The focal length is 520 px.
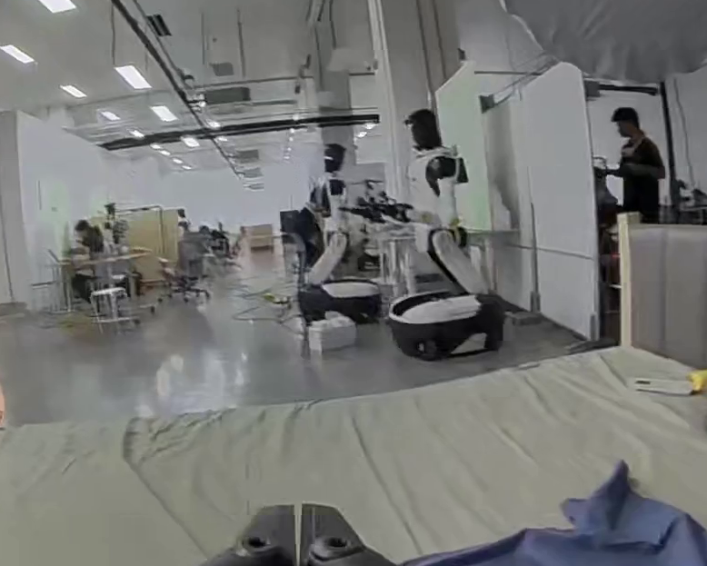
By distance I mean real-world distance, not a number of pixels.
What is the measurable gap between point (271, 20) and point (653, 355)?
28.101 feet

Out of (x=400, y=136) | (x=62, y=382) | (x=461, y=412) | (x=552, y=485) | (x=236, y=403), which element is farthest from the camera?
(x=400, y=136)

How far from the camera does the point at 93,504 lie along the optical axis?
28.95 inches

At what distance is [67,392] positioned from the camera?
306.9 centimetres

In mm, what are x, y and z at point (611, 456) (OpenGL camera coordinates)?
(450, -295, -800)

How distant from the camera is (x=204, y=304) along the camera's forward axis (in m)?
6.282

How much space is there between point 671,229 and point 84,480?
1.455 meters

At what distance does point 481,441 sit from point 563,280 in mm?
2747

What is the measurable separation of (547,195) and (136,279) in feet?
17.797

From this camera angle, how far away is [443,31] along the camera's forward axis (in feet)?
20.774

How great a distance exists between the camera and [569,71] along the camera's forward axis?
9.362ft

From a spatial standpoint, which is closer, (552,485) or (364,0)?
(552,485)

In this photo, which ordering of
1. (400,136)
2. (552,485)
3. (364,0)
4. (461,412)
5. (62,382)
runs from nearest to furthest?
(552,485) < (461,412) < (62,382) < (400,136) < (364,0)

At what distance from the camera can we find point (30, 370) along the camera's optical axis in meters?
3.702

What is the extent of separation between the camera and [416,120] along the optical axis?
3.224 m

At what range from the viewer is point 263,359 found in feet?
11.945

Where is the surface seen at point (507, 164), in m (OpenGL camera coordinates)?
(1.301, 0.981, -4.175)

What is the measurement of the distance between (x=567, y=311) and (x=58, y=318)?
581.3 cm

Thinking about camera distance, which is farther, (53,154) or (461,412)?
(53,154)

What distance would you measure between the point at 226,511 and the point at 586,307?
2868 mm

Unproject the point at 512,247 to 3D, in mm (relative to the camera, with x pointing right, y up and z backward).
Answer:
(1356, 298, -4281)

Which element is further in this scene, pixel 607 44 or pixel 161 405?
pixel 161 405

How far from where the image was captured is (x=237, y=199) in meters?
7.806
